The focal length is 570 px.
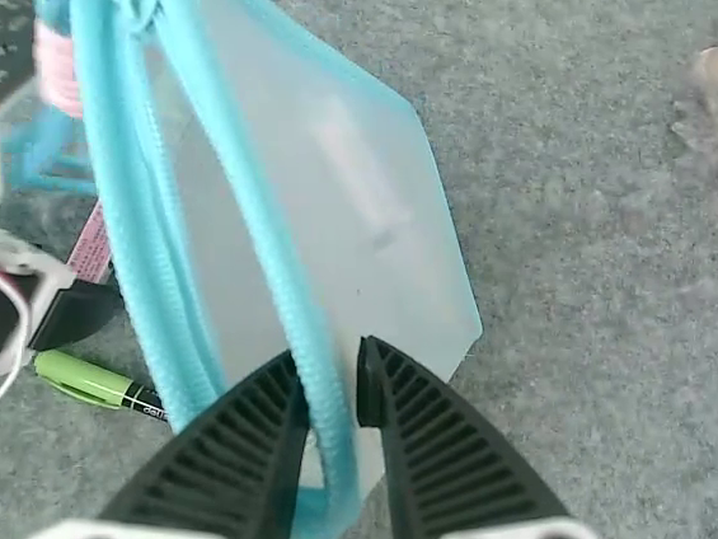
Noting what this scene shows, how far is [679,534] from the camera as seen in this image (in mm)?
289

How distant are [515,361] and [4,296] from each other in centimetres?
22.3

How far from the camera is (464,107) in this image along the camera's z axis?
1.052 feet

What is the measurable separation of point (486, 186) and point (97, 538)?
0.27 metres

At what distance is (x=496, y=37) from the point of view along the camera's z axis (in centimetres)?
33.4

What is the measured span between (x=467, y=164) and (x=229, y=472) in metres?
0.25

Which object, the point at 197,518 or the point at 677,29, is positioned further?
the point at 677,29

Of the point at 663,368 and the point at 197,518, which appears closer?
the point at 197,518

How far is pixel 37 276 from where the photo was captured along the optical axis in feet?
0.67

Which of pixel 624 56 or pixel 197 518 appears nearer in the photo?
pixel 197 518

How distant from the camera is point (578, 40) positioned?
0.34 m

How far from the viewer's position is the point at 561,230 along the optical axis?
0.31 meters

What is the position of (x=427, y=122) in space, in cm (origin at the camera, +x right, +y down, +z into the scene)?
(3.8, -8.1, 31.3)

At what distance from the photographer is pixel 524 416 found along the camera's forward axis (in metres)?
0.29

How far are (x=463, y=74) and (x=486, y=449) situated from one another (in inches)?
10.76

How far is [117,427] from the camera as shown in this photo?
257 millimetres

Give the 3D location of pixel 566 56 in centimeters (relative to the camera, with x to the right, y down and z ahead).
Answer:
(12.5, -12.8, 33.9)

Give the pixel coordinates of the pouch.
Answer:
[341,202]
